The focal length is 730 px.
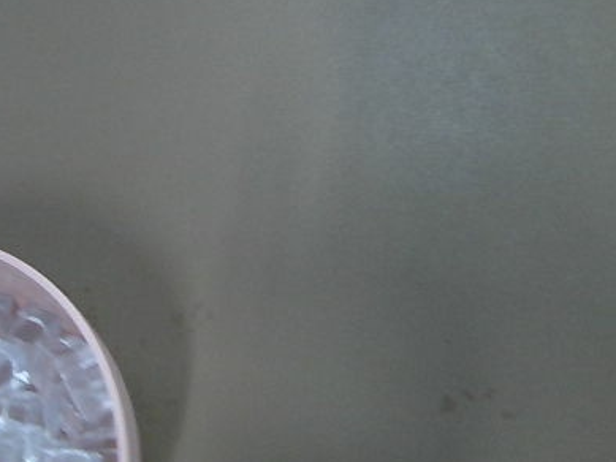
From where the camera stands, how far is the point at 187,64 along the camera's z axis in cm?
42.4

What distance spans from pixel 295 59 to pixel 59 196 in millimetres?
156

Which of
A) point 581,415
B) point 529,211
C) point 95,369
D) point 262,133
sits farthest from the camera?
point 262,133

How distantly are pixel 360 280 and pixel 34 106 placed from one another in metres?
0.220

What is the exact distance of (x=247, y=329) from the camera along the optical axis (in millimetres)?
379

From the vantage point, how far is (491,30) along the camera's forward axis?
16.09 inches

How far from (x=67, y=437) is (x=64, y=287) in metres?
0.107

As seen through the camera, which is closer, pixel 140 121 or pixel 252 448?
pixel 252 448

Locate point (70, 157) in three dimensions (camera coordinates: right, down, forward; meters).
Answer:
(-0.137, -0.043, 0.416)

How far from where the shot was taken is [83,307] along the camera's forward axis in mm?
391

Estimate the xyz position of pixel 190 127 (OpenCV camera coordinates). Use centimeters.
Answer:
(-6.7, -5.9, 41.3)

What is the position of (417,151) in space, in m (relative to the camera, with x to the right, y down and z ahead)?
(0.058, -0.043, 0.395)

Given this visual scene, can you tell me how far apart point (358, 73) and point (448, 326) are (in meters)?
0.148

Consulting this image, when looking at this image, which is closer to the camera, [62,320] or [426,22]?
[62,320]

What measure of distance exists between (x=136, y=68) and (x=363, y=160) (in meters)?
0.146

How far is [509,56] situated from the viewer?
15.88 inches

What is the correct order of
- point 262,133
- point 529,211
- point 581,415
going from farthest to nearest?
point 262,133, point 529,211, point 581,415

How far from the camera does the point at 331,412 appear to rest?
36.4 centimetres

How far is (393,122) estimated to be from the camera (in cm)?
40.1

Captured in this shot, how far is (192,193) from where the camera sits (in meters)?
0.402

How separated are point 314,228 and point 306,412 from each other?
9.5cm

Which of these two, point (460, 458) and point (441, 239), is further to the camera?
point (441, 239)

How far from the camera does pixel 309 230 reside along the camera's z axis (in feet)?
1.278
